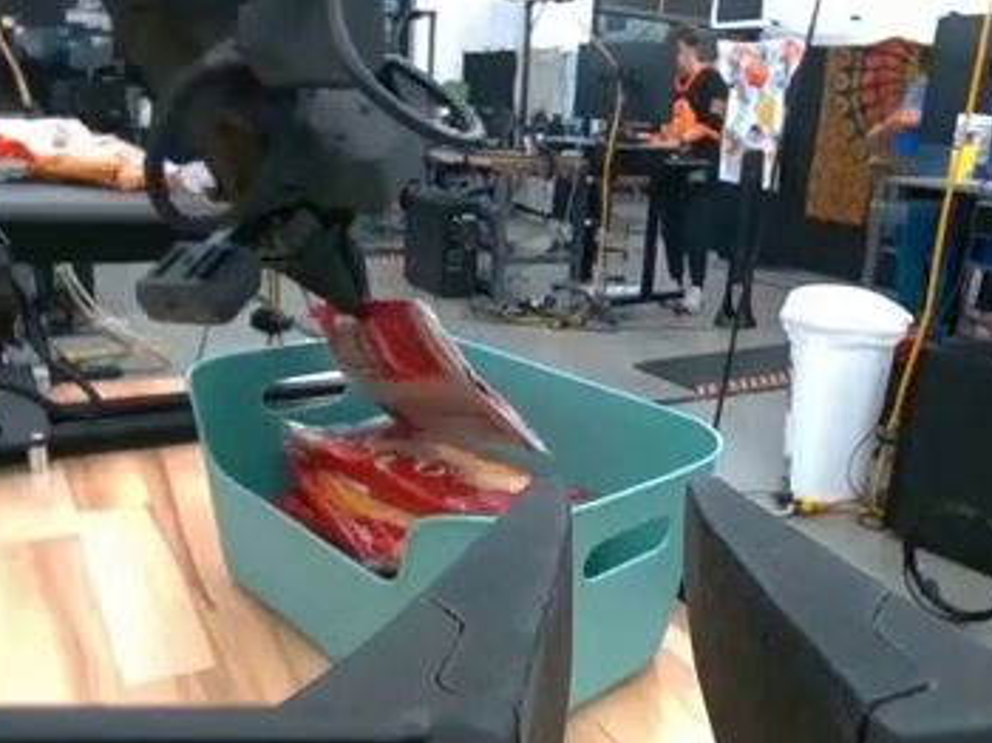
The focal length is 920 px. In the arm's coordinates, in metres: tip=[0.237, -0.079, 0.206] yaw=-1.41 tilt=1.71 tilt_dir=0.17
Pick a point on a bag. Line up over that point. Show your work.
Bag: pixel (426, 372)
Going straight down, the gripper lands: below the picture
Gap right in the picture ≈ -0.071 m
Gap up in the picture ≈ 0.378 m
Picture right, in the arm's axes = (cos(yaw), sin(yaw)) = (cos(-1.41), sin(-1.41)) = (0.160, -0.987)
Picture up, in the arm's axes = (-sin(yaw), cos(yaw)) = (0.987, 0.160)
Move = gap right × picture right + gap up × picture up = -0.071 × (0.160, -0.987) + 0.378 × (0.987, 0.160) = (0.362, 0.131) m
Goal = tip + move = (0.237, -0.079) + (0.362, 0.131) = (0.599, 0.052) m
Distance to move = √(0.362² + 0.131²) = 0.385 m
Lined up to begin with (within 0.02 m)? 0.385 ≥ 0.02, so no
